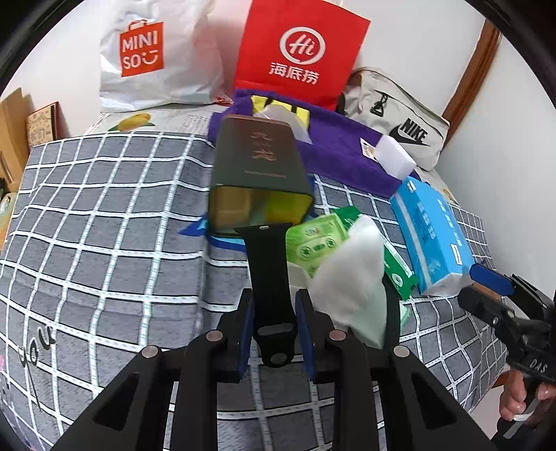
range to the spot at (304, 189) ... 6.0 inches
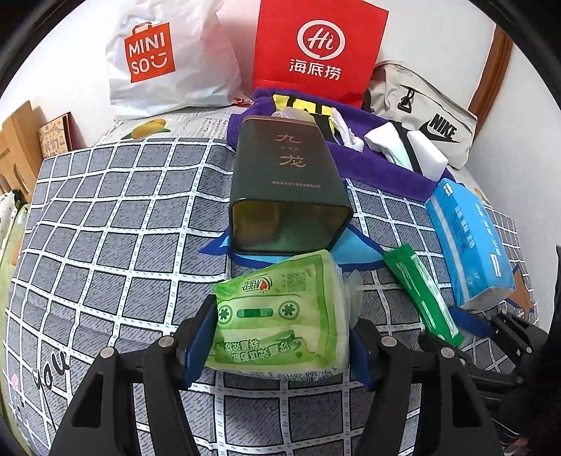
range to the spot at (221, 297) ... 4.1 inches
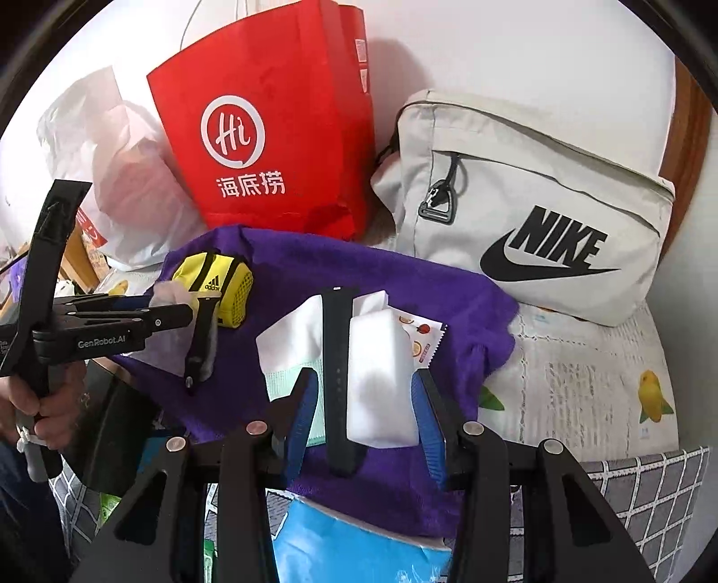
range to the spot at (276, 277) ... 11.3 inches
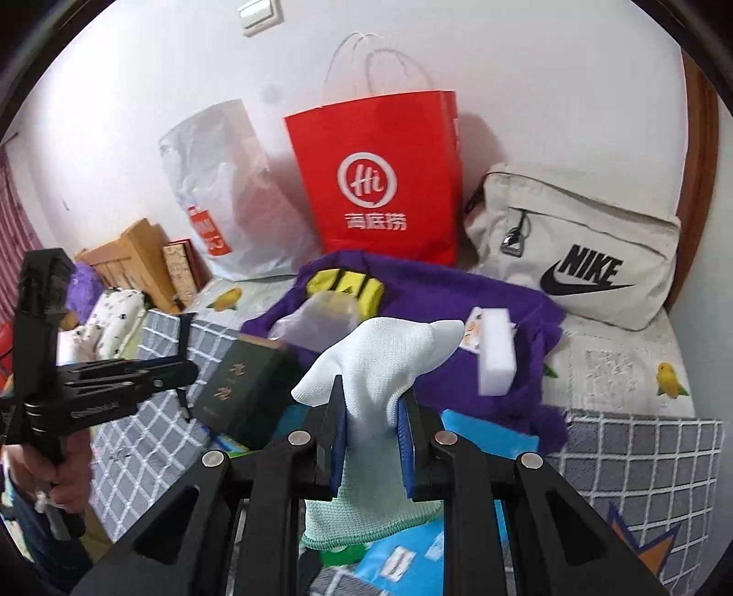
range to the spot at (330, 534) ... 3.7 inches
